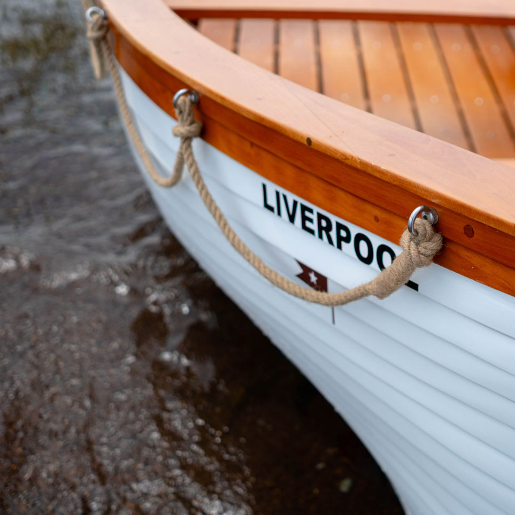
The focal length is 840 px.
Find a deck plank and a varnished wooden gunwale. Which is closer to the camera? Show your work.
Deck plank: pixel (475, 94), depth: about 180.6 cm
Varnished wooden gunwale: pixel (390, 204), depth: about 114.2 cm
Compare the depths: 114.2 < 180.6
Answer: varnished wooden gunwale
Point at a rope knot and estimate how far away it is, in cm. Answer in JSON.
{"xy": [98, 44], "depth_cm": 173.8}
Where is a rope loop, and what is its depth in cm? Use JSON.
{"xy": [183, 158], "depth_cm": 141.0}
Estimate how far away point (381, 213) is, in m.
1.163
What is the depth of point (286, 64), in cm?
184.4
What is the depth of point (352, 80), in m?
1.824
